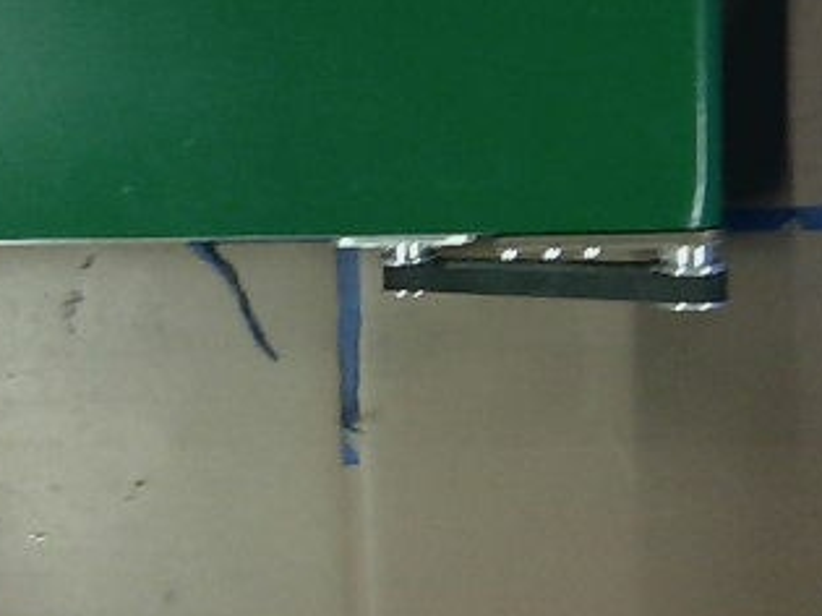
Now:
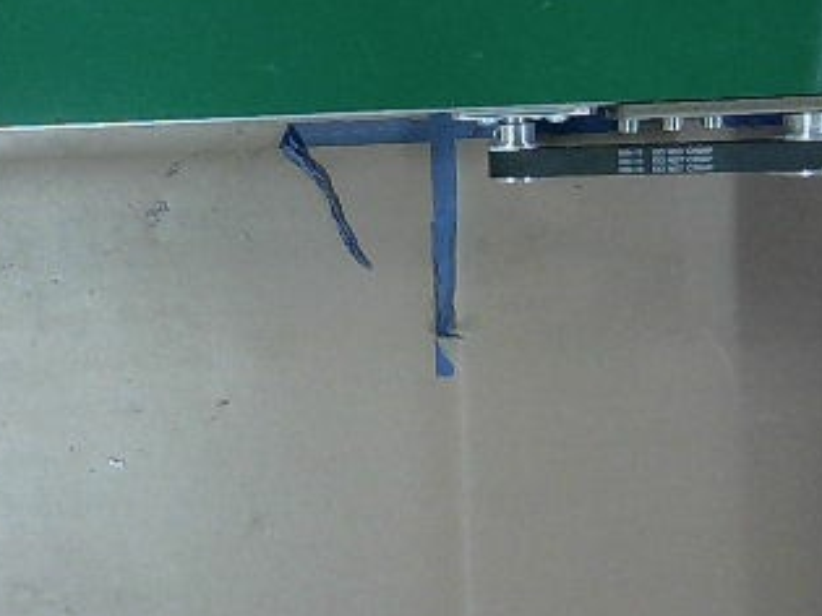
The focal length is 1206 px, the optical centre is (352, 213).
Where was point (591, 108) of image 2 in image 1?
[470, 237]
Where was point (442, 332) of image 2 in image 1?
[347, 425]
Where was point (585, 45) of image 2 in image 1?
[464, 178]
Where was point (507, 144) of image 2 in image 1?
[399, 260]
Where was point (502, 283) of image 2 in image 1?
[406, 378]
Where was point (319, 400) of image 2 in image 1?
[230, 484]
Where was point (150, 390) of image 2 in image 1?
[69, 469]
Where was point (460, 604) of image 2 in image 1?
out of view
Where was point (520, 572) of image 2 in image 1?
out of view
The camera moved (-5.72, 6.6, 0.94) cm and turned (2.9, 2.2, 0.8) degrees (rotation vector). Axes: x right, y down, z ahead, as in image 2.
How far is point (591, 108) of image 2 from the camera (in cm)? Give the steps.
Match in image 1: (470, 237)
Lens distortion: small
With the camera's turn undone = (470, 237) rotated by (-2.9, -2.2, -0.8) degrees = (424, 297)
Disparity in y = 297 - 108 = 189 px
Pixels from centre = 297 - 213 = 84 px
Depth = (focal length * move down - pixels from centre * move ahead) / disparity = (1206 * 6.6 - 84 * 0.94) / 189 = (7959.6 - 78.96) / 189 = 7880.64 / 189 = 41.7 cm
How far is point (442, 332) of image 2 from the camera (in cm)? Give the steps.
Match in image 1: (347, 425)
Lens distortion: small
With the camera's turn undone = (347, 425) rotated by (-2.9, -2.2, -0.8) degrees = (304, 489)
Disparity in y = 489 - 332 = 157 px
Pixels from centre = 489 - 213 = 276 px
Depth = (focal length * move down - pixels from centre * move ahead) / disparity = (1206 * 6.6 - 276 * 0.94) / 157 = (7959.6 - 259.44) / 157 = 7700.16 / 157 = 49.0 cm
